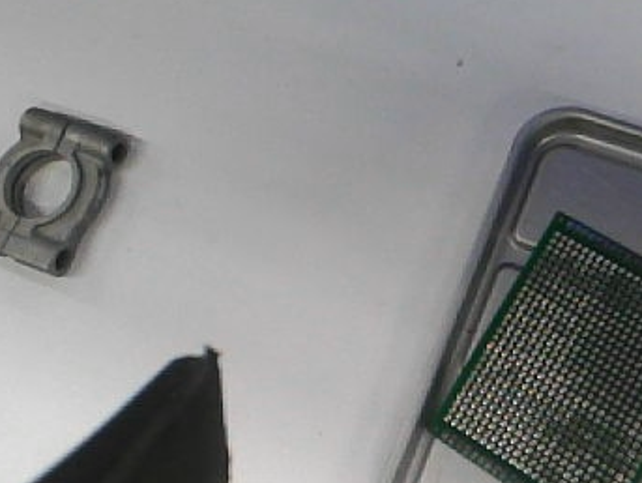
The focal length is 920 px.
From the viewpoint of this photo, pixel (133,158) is 33.8 cm away.
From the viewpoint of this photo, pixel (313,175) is 31.9 cm away.
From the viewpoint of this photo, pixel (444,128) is 31.1 cm away.
